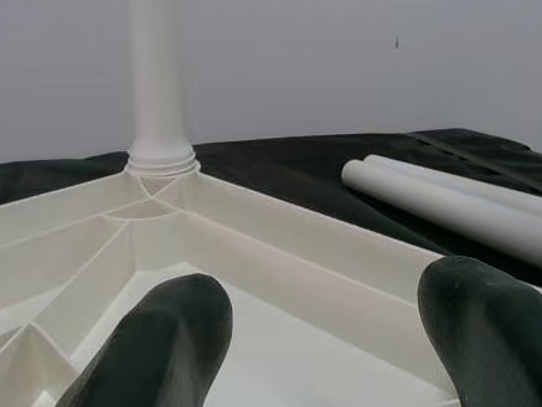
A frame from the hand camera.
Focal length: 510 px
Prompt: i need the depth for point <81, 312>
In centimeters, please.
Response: Estimated at 22.0cm.

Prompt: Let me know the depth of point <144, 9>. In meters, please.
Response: 0.259m from the camera.

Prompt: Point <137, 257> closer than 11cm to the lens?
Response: nope

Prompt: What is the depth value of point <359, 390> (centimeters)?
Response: 18.4cm, roughly.

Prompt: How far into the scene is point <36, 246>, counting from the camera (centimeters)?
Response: The depth is 24.0cm.

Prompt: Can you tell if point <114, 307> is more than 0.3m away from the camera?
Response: nope

